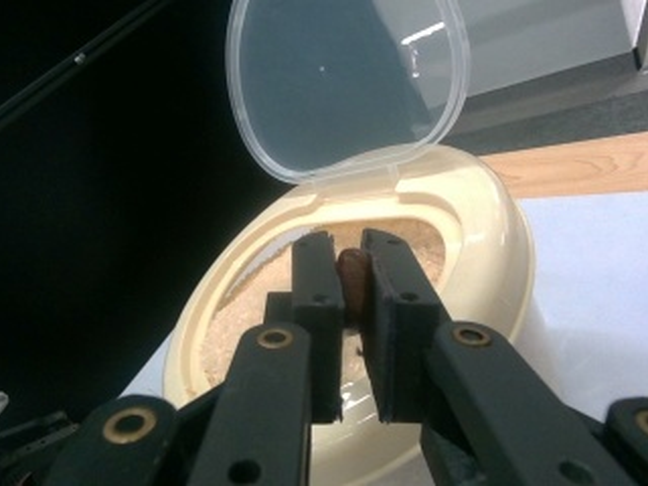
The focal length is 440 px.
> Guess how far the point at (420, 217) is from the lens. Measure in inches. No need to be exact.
Approximately 8 inches
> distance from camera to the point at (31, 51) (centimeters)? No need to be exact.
Approximately 101 centimeters
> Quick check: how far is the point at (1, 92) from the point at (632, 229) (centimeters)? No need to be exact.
Approximately 121 centimeters
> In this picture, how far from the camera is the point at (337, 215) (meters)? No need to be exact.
Approximately 0.26 meters
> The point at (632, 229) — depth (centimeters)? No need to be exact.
Approximately 32 centimeters
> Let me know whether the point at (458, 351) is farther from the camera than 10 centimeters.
No
